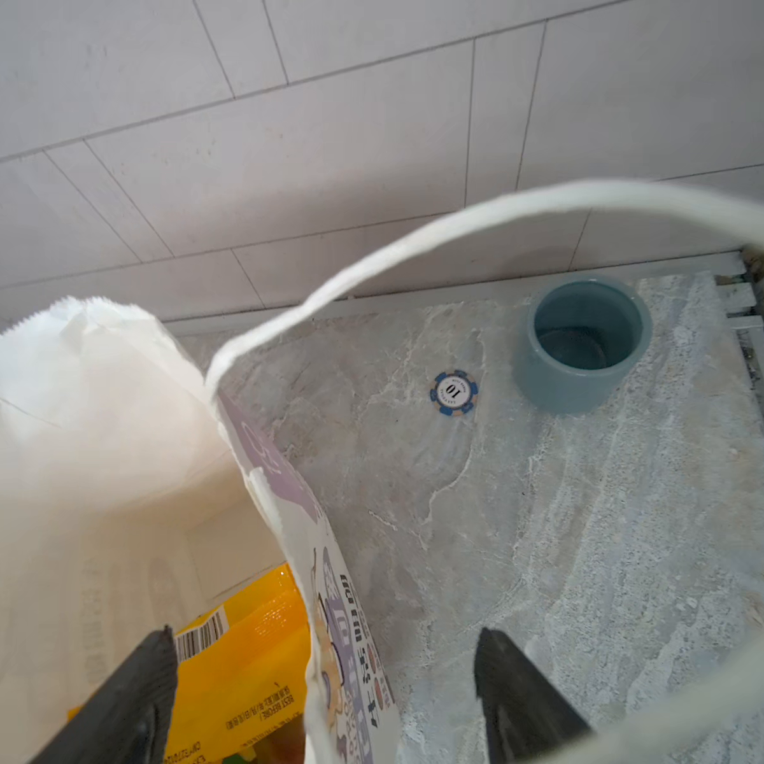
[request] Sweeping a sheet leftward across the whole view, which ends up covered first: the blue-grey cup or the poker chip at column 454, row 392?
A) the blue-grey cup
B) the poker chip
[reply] A) the blue-grey cup
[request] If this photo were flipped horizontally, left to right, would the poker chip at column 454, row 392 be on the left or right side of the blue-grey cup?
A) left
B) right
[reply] B) right
